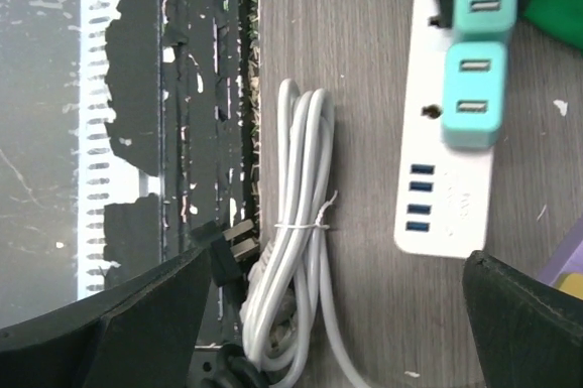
The white power strip seen at x=443, y=175, relative to the gripper: left side or right side?
=> Right.
Which way is the plug seen at x=476, y=59 from the gripper, left or right?
=> Right.
I want to know how far the white power strip seen at x=443, y=175 is from the camera. In centimeters, please.
=> ~24 cm.
How far ahead of the fingertips is the plug seen at x=476, y=59, measured along the gripper's pointing direction (centimeters)?
=> ~9 cm.
